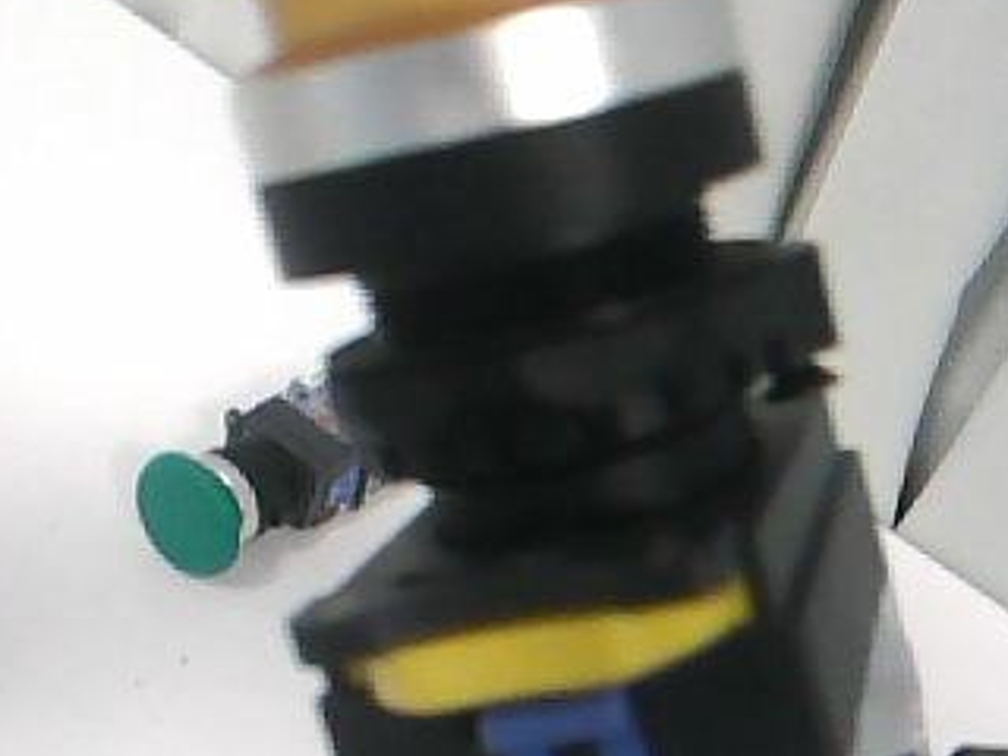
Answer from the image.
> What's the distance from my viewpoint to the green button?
The camera is 0.448m from the green button.
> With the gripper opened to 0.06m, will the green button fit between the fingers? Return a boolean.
true
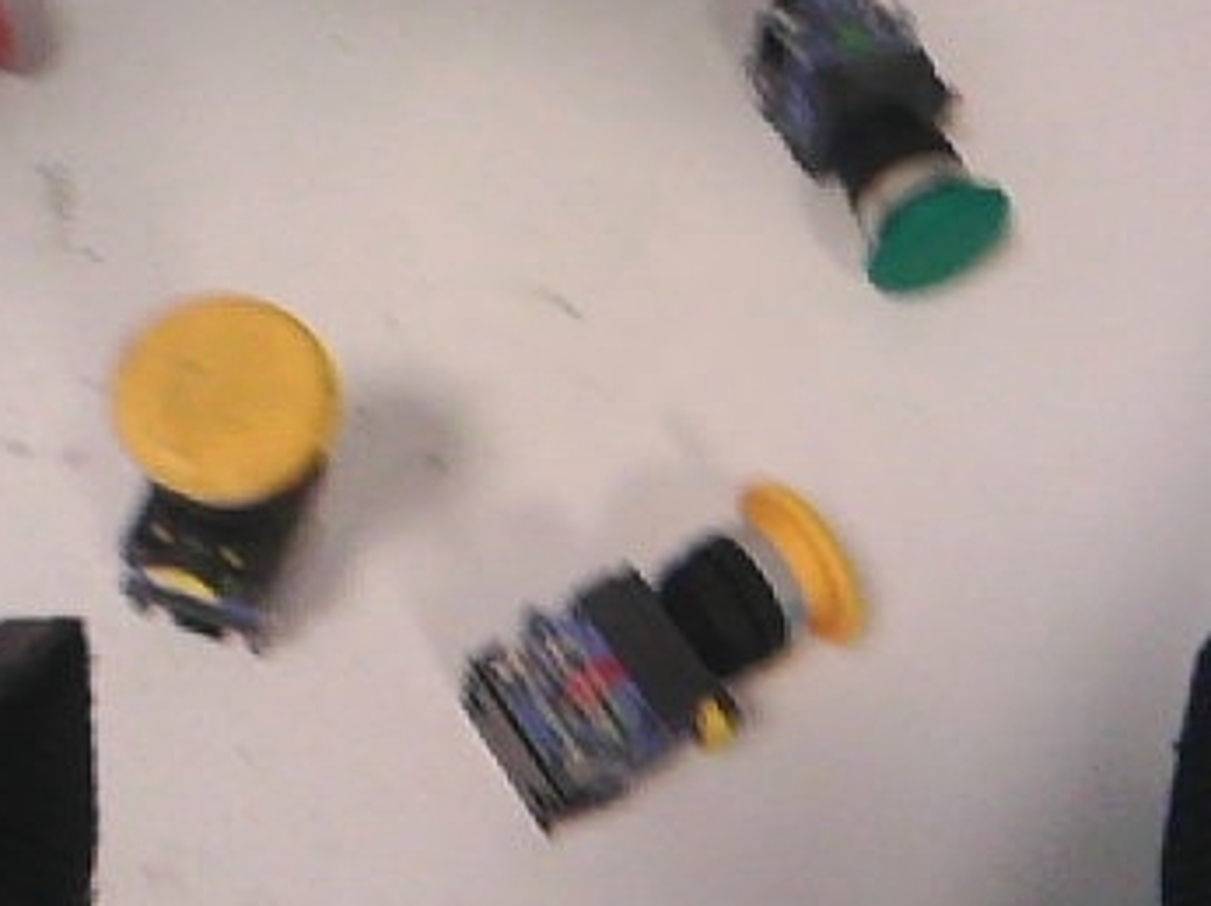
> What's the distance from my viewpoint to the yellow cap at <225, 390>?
The camera is 0.296m from the yellow cap at <225, 390>.
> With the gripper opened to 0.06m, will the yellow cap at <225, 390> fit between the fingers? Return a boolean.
true
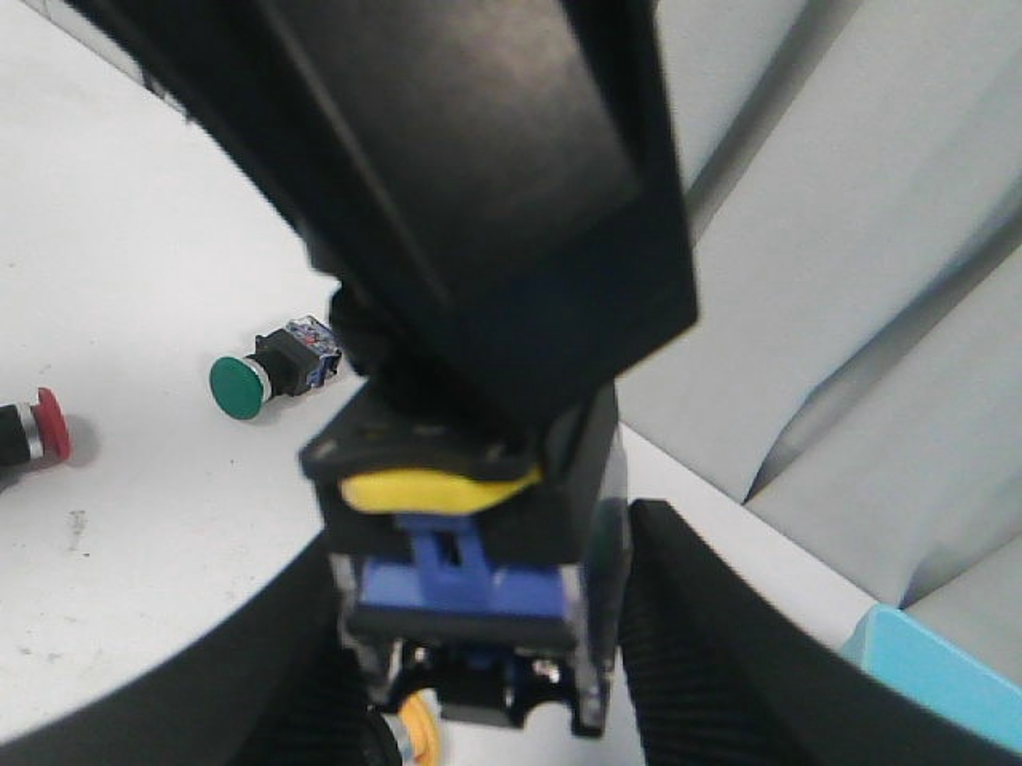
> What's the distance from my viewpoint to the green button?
The camera is 0.449m from the green button.
